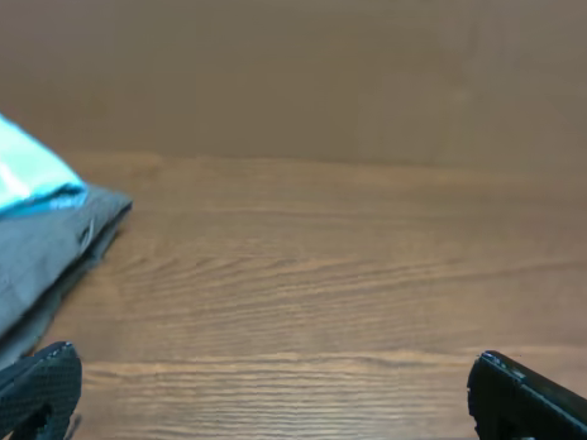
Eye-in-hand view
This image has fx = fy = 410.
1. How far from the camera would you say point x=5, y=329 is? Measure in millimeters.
245mm
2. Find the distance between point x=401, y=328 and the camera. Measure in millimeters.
356mm
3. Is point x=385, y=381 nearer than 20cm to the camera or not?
Nope
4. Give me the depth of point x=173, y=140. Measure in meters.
0.59m
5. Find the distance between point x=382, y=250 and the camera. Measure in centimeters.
45cm
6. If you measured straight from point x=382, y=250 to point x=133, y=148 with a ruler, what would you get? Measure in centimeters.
38cm
